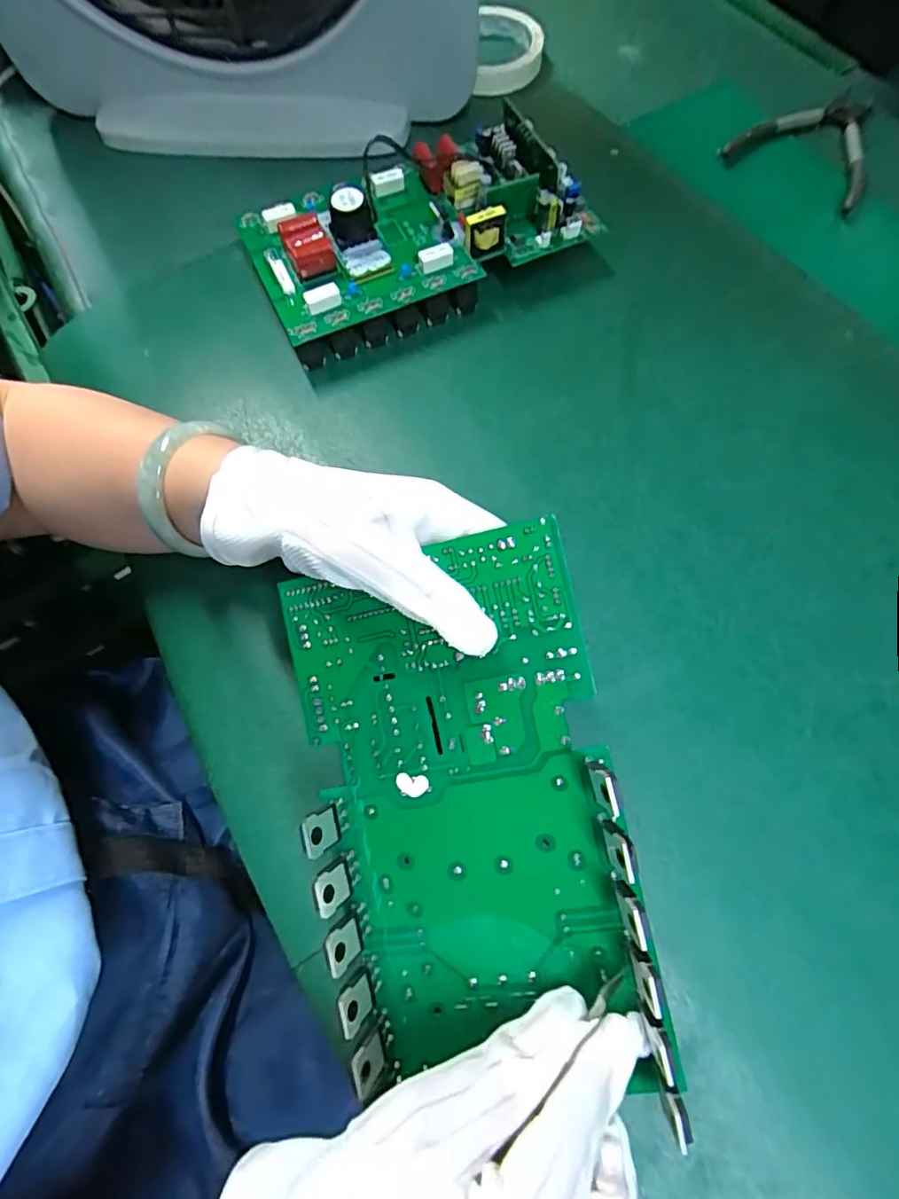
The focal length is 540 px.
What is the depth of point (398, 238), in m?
0.36
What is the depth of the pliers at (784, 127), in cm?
45.0
